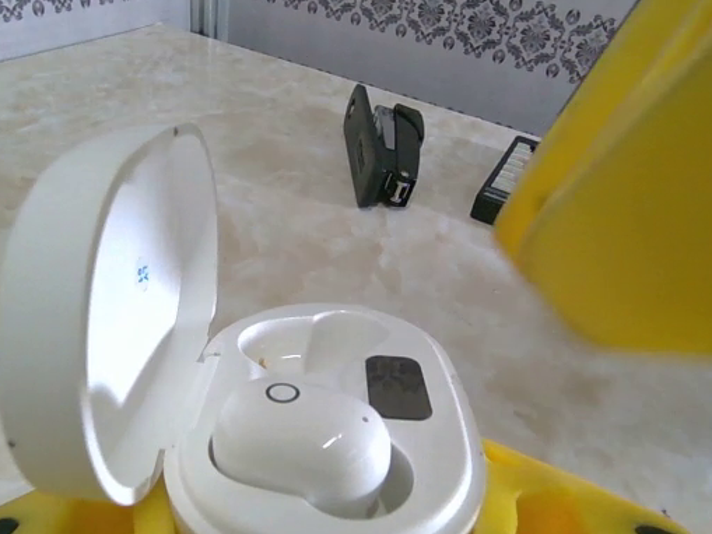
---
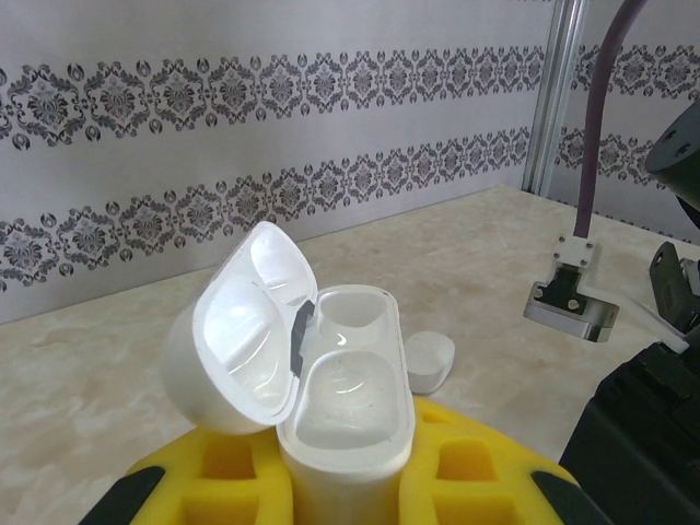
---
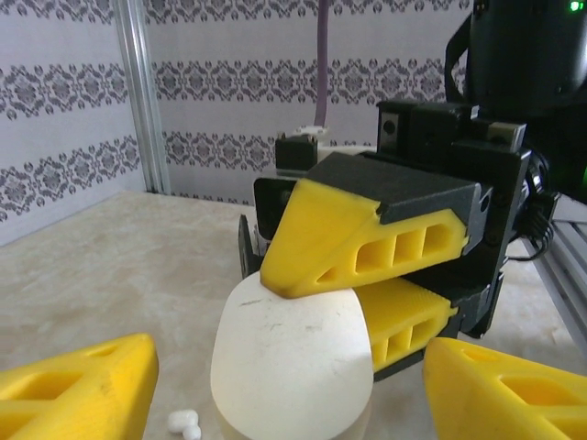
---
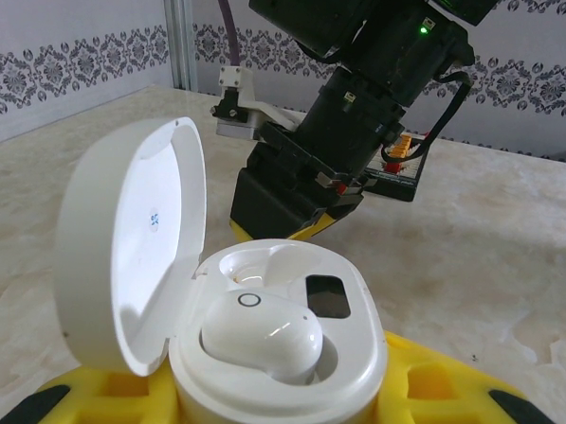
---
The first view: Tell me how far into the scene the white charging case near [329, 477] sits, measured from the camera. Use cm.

About 5.9 centimetres

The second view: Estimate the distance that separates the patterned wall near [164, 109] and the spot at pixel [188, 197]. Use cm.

About 9.8 centimetres

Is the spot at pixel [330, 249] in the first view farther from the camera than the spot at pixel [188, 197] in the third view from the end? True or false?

False

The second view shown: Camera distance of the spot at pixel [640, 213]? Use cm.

About 70.6 centimetres

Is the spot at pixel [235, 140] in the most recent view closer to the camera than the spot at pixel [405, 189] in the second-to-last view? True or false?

False

